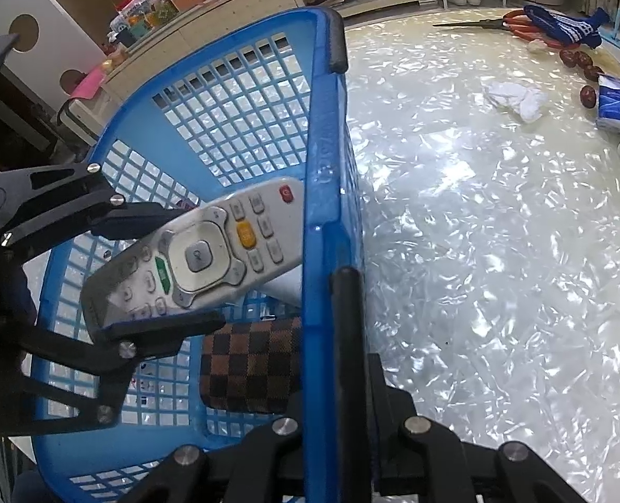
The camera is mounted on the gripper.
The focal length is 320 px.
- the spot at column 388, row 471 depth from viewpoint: 2.3 inches.
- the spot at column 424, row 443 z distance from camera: 2.4 inches.
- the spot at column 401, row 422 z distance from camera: 2.8 inches.
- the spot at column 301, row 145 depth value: 9.9 inches.
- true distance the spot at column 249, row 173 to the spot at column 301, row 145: 2.2 inches.
